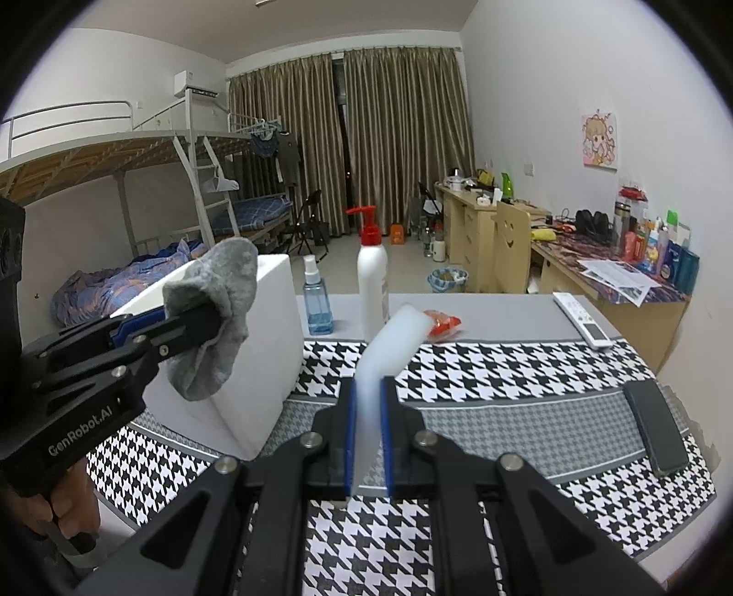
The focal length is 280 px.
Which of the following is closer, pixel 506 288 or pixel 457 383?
pixel 457 383

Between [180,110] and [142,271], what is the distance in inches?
96.28

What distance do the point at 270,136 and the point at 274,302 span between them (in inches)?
116.75

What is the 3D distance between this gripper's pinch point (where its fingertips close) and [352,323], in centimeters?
34.8

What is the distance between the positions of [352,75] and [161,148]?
8.589 ft

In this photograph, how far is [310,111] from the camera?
2.996 m

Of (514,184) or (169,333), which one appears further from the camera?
(514,184)

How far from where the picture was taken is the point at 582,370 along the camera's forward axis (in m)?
0.316

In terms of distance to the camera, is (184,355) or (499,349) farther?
(499,349)

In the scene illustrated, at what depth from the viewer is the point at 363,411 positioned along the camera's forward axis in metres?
0.112

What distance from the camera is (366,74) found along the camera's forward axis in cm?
268.6

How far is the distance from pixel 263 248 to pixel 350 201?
1.436 metres

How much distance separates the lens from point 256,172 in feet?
11.295

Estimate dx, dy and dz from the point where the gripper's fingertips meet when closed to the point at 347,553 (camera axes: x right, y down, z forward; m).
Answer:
(-0.017, 0.159, 0.036)

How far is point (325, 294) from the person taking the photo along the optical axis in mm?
431

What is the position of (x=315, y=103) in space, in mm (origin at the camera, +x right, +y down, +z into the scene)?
(-675, -2767, 2937)

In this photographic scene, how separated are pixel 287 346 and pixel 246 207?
3.482m

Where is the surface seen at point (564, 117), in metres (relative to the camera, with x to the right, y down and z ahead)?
(1.204, -1.187, 1.072)

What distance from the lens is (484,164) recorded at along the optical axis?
276.4 centimetres

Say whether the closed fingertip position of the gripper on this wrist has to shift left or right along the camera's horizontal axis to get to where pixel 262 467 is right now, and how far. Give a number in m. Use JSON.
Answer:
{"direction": "left", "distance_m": 0.031}

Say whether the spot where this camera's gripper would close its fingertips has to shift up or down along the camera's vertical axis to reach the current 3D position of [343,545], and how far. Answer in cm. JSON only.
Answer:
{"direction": "down", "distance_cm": 15.6}

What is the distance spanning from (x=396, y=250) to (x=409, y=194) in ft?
3.188

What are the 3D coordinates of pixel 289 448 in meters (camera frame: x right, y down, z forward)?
(-0.023, 0.040, 0.074)

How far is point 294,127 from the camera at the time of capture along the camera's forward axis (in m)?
3.113

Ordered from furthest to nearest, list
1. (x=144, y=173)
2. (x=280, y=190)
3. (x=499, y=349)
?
(x=280, y=190)
(x=144, y=173)
(x=499, y=349)

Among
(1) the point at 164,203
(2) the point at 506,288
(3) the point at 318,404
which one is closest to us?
(3) the point at 318,404

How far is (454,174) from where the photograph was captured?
3.102 m
